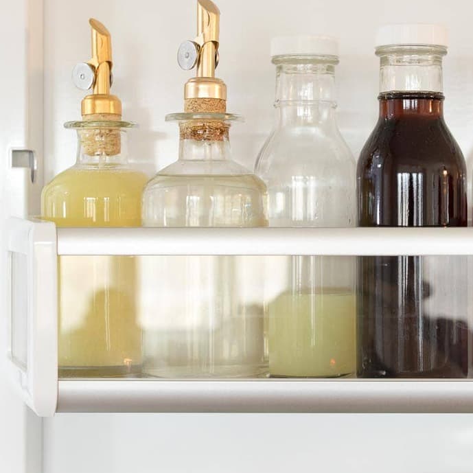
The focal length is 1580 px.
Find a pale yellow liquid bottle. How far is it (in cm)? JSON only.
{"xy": [98, 206], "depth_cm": 89.2}
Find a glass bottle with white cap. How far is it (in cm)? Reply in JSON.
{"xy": [410, 200], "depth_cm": 86.8}
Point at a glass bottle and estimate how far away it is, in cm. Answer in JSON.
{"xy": [204, 196], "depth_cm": 88.2}
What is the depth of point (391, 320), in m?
0.860
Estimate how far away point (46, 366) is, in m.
0.831
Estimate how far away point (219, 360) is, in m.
0.862
